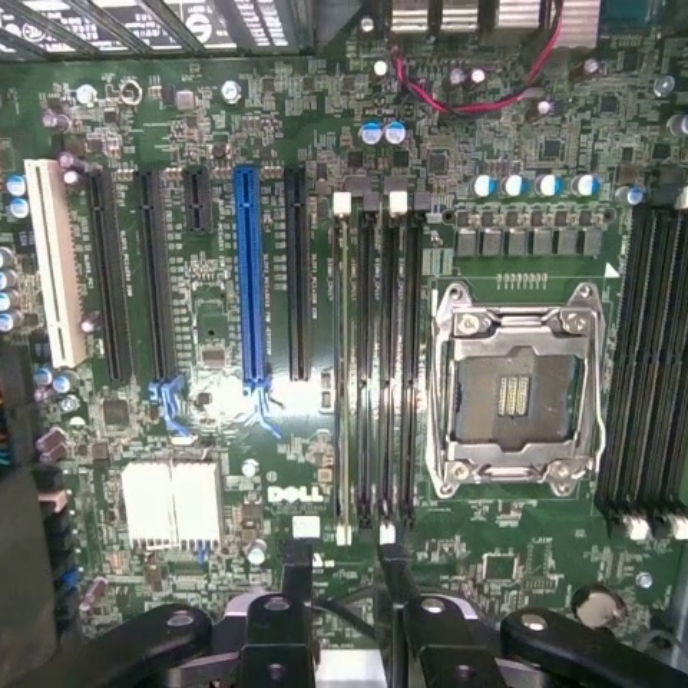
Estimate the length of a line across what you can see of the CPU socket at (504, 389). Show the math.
Physical size ≈ 7.6 cm
Opposite edges: (429, 389), (598, 389)
Apparent size = 598 - 429 = 169 px
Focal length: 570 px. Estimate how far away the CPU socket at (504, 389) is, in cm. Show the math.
Depth = focal length · physical size / apparent size = 570 · 7.6 / 169 = 25.6 cm
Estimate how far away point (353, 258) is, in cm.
24.1
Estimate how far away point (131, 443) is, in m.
0.268
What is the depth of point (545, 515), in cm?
27.3
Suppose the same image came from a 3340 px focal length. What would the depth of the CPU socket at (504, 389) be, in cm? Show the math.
Depth = focal length · physical size / apparent size = 3340 · 7.6 / 169 = 150.2 cm
